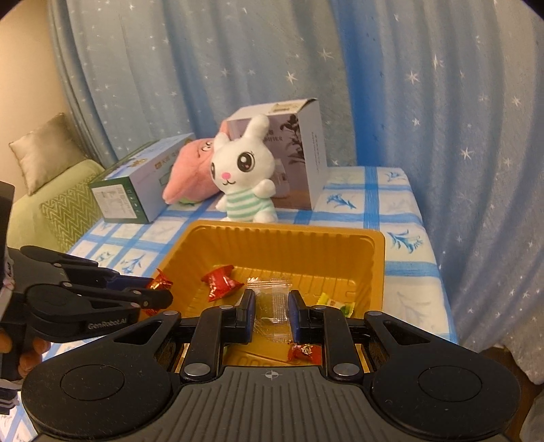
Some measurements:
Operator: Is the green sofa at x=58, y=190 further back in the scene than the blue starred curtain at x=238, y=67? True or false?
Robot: True
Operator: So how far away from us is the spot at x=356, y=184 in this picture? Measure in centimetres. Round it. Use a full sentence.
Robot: Relative to the camera, the spot at x=356, y=184 sits at a depth of 51 centimetres.
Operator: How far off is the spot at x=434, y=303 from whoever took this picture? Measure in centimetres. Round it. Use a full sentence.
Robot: The z-distance from the camera to the spot at x=434, y=303 is 26 centimetres.
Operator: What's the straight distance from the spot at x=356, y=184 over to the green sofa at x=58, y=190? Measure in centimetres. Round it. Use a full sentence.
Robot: The straight-line distance between the spot at x=356, y=184 and the green sofa at x=58, y=190 is 145 centimetres.
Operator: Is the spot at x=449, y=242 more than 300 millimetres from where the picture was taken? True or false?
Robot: True
